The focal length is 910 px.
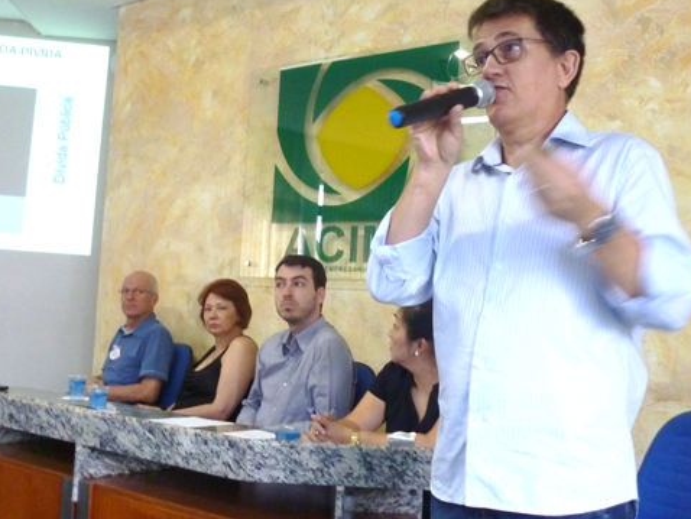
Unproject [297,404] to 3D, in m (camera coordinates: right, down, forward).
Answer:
(-0.18, 0.54, 3.41)

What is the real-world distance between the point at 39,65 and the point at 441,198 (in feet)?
17.0

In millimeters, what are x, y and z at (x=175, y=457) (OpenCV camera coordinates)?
(-414, 482, 2247)

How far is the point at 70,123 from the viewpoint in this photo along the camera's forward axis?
592 centimetres

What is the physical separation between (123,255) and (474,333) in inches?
166

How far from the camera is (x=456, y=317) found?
1287 mm

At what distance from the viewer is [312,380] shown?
11.1 ft

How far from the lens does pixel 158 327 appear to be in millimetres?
4514

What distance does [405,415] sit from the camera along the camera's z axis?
2.83 metres

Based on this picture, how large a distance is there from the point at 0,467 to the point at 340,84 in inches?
89.4

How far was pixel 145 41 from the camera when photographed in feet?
17.1

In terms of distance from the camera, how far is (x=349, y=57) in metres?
4.21

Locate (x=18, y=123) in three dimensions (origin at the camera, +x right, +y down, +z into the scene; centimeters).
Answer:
(-209, -87, 585)

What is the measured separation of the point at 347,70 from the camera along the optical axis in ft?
13.8

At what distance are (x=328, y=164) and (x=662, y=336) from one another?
1757 mm

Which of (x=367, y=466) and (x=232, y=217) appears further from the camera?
(x=232, y=217)

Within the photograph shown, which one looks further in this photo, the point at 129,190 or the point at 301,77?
the point at 129,190

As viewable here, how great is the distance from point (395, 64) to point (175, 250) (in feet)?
5.45

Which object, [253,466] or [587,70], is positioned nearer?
[253,466]

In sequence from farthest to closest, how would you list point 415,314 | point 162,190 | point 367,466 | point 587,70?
point 162,190, point 587,70, point 415,314, point 367,466

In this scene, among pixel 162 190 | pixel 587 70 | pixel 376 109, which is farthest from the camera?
pixel 162 190

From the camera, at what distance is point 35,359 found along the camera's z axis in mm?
6048

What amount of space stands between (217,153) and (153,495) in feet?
8.93
